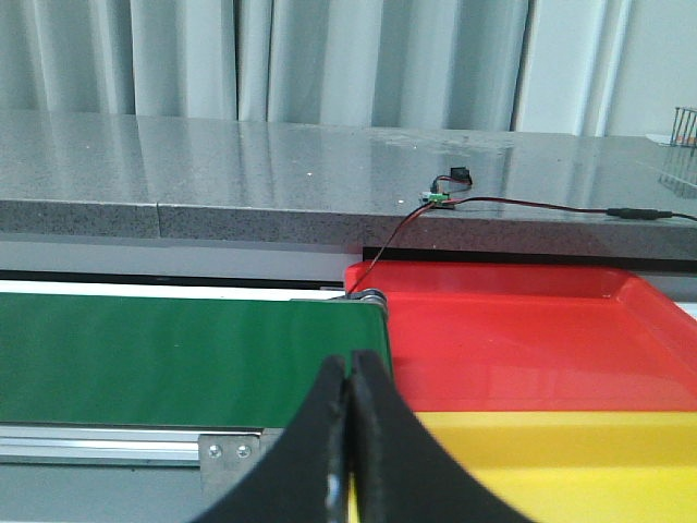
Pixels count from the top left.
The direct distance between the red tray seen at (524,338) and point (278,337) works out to 0.26 meters.
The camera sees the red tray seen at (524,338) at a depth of 0.52 meters.
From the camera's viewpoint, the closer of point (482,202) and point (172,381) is point (172,381).
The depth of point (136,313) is 0.40 meters.
